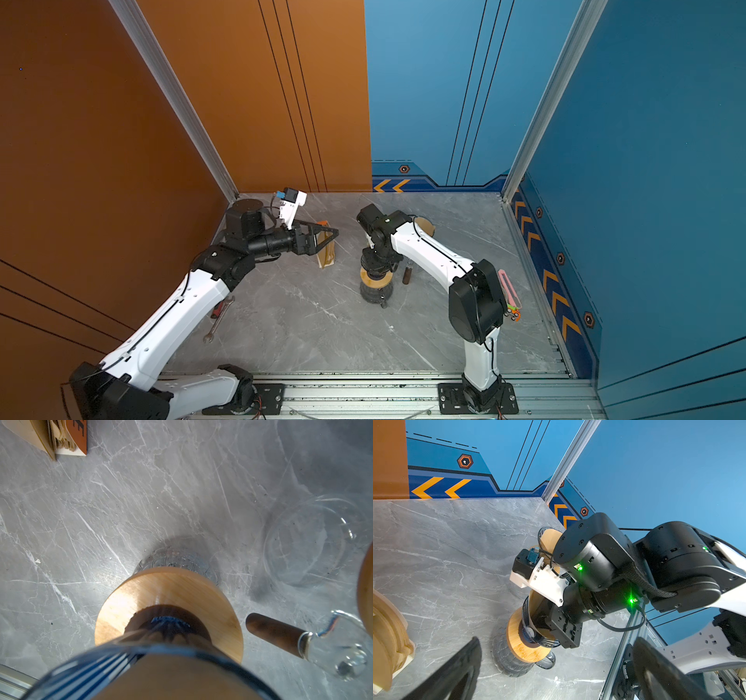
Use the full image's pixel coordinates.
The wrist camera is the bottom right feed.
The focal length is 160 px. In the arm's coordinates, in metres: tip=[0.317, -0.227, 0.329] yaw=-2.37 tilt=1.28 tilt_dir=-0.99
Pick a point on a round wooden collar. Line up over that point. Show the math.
Round wooden collar: at (520, 646)
Where the gripper would land: (461, 695)
Gap right in the image ≈ 0.056 m
Gap up in the image ≈ 0.059 m
Image right, in the arm's axes = (cos(yaw), sin(yaw)) = (cos(-2.37), sin(-2.37)) = (-0.717, -0.697)
Image up, in the arm's axes = (-sin(yaw), cos(yaw)) = (0.697, -0.717)
Move = gap right · image right + gap up · image up = 0.056 · (-0.717, -0.697) + 0.059 · (0.697, -0.717) = (0.001, -0.081) m
Goal = tip + move = (0.317, -0.227) + (0.001, -0.081) = (0.318, -0.308) m
Length of the move = √(0.001² + (-0.081)²) = 0.081 m
Lined up before moving (within 0.02 m)? 0.081 ≥ 0.02, so no
